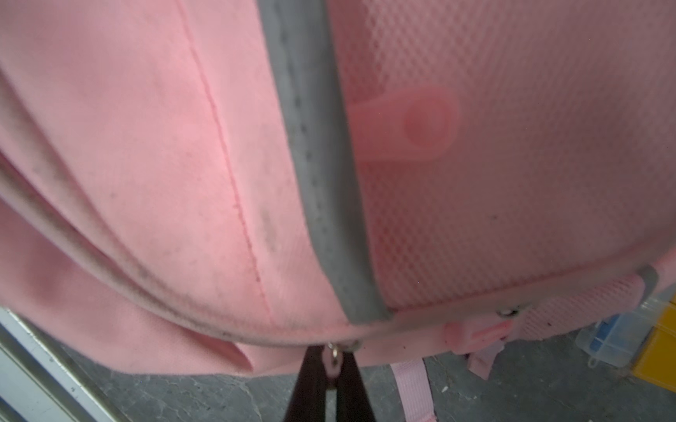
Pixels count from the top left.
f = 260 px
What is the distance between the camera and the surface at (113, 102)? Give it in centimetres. 5.2
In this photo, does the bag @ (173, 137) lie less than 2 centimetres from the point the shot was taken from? no
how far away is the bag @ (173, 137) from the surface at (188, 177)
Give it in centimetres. 0.8
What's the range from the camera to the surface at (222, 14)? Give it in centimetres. 4.6
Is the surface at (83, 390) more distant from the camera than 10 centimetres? yes
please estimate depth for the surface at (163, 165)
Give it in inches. 2.2
